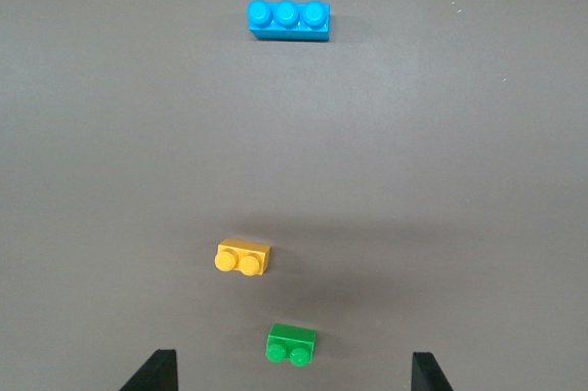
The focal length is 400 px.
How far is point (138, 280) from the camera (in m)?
0.567
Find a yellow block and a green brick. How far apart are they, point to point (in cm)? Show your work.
Yellow block: at (242, 256), depth ≈ 51.1 cm
Green brick: at (290, 343), depth ≈ 52.9 cm
Difference in the image plane ≈ 13.3 cm
Depth difference = 52.9 − 51.1 = 1.8 cm
Total distance = √(difference in the image plane² + depth difference²) = √(13.3² + 1.8²) = 13.4 cm
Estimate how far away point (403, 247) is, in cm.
54.1
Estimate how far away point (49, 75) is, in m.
0.522
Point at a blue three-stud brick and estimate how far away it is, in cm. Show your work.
Position in the image: (285, 20)
Edge pixels: (248, 18), (328, 21)
Apparent size = √((328 − 248)² + (21 − 18)²) = 80 px
True size ≈ 9.3 cm
Depth = focal length × true size / apparent size = 400 × 9.3 / 80 = 46.5 cm
